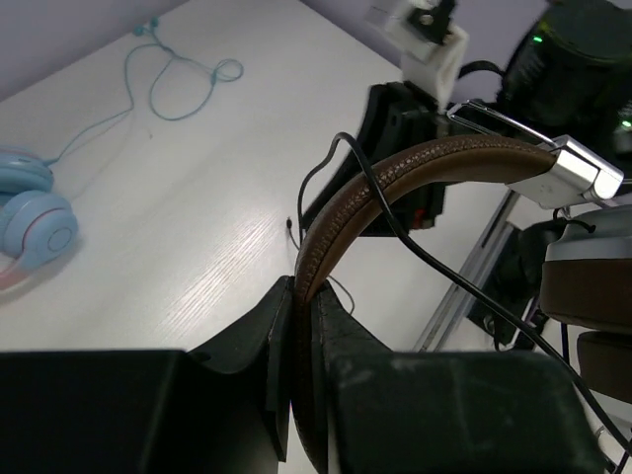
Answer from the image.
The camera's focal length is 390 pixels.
How far away from the viewer does the spot at (x=538, y=61) sit?
22.7 centimeters.

How far away from the viewer does the spot at (x=7, y=271) sit?
43.2 centimeters.

How far away from the viewer does the spot at (x=412, y=197) sit?
28.3 centimeters.

How far away from the viewer does the spot at (x=461, y=119) sit?
25.6 centimeters.

How far away from the viewer does the spot at (x=555, y=454) sit?
2.8 centimeters.

